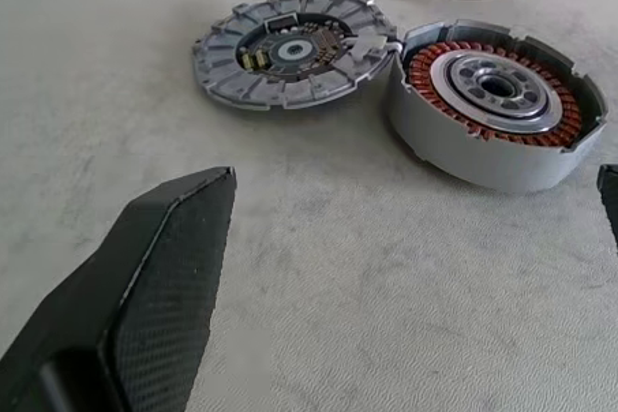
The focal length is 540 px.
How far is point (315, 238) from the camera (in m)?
0.18
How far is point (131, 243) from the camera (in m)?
0.07
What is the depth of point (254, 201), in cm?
18.7
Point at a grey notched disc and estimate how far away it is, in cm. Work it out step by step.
Location: (300, 51)
Edge pixels: (195, 75), (392, 26)
Span in the image = sqrt((392 - 195)^2 + (75 - 26)^2) = 203 px
Real span ≈ 8.9 cm
Depth = focal length * real span / span in the image = 540 * 8.9 / 203 = 23.7 cm
